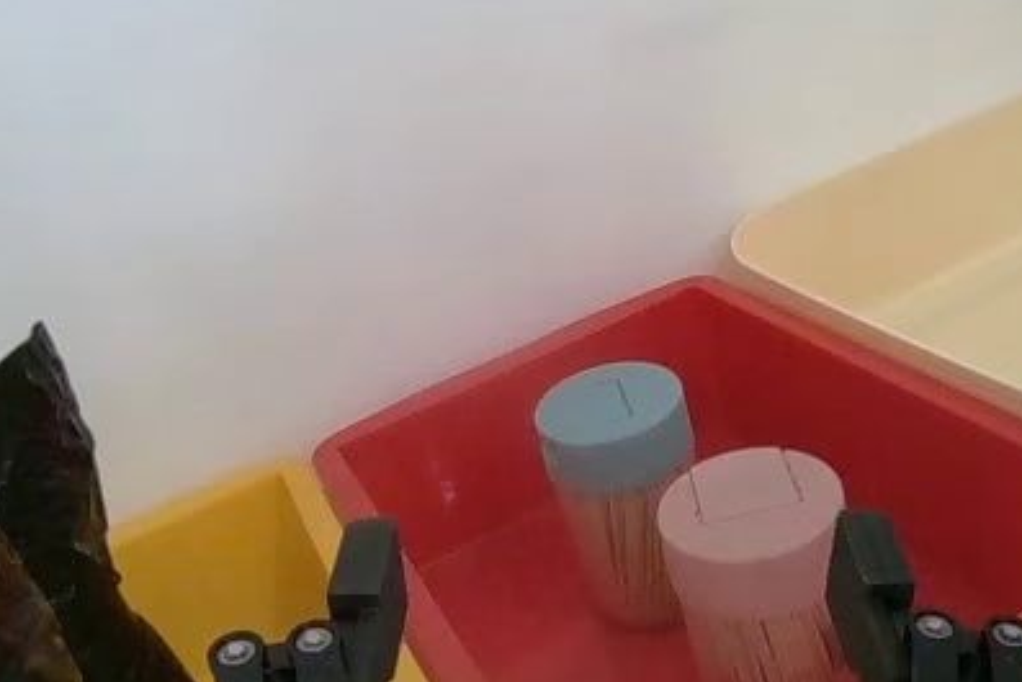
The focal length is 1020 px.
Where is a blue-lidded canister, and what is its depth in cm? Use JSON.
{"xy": [613, 425], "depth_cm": 32.2}
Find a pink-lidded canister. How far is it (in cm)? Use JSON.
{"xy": [750, 518], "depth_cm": 26.4}
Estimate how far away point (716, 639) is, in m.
0.272
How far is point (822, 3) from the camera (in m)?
0.438
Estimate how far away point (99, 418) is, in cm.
37.0
